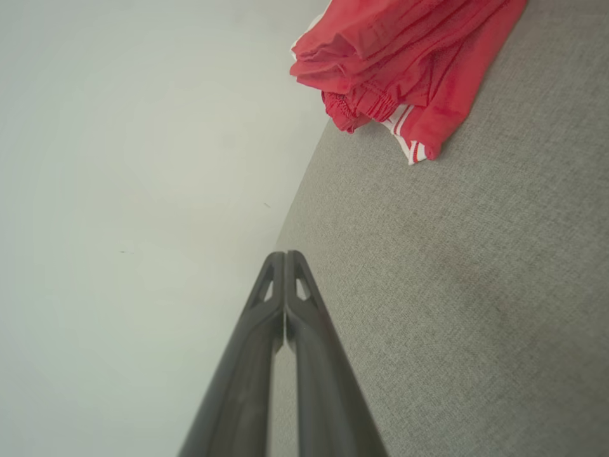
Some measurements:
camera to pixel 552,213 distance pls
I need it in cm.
13.9 centimetres
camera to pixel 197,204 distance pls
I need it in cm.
60.4 centimetres
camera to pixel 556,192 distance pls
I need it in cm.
14.0 centimetres
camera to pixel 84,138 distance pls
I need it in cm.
53.5 centimetres
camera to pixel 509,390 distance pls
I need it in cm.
12.9 centimetres
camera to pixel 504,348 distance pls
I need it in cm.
13.7 centimetres
